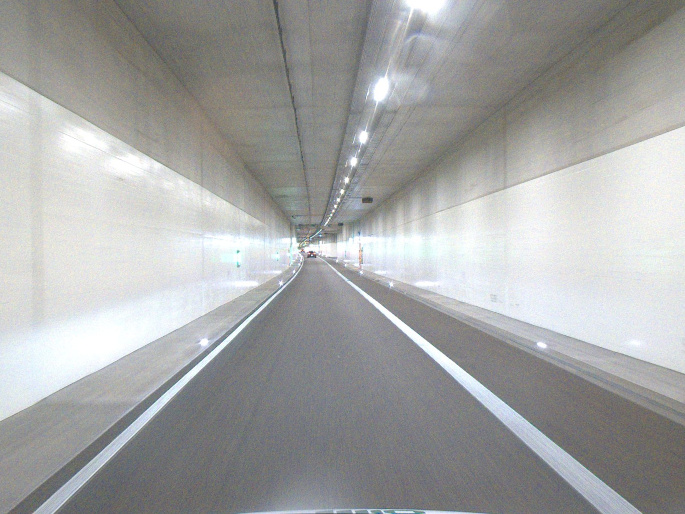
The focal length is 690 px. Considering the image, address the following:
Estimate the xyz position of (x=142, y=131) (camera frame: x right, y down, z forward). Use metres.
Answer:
(-3.23, -1.94, 11.13)

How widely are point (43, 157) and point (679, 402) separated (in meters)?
7.10

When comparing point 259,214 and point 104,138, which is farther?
point 259,214

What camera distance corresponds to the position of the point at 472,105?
1691 centimetres

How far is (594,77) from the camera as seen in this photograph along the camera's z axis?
11.7 metres

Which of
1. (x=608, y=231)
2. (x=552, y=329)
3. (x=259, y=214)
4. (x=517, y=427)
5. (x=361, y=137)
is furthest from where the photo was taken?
(x=259, y=214)

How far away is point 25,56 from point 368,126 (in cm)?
1365

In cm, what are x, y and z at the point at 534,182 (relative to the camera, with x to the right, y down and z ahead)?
(416, -154, 1499)

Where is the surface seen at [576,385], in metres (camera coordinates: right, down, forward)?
(2.87, 1.51, 8.53)

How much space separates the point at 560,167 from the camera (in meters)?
13.4

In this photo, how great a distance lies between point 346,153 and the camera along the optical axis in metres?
23.8

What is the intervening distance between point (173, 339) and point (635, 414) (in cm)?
797

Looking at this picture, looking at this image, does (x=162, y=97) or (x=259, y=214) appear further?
(x=259, y=214)

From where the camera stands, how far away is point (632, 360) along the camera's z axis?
10100 mm

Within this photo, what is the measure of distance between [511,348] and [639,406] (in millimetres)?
4498

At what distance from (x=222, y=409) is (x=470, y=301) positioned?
1537cm

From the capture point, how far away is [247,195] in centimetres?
2784

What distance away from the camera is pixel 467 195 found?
21706 mm

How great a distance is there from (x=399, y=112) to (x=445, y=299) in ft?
28.5

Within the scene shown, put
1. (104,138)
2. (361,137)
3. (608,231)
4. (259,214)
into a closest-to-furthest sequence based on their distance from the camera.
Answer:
(104,138) → (608,231) → (361,137) → (259,214)

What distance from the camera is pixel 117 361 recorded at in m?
9.62

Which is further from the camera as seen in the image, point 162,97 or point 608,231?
point 162,97

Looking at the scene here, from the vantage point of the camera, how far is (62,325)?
24.8 ft
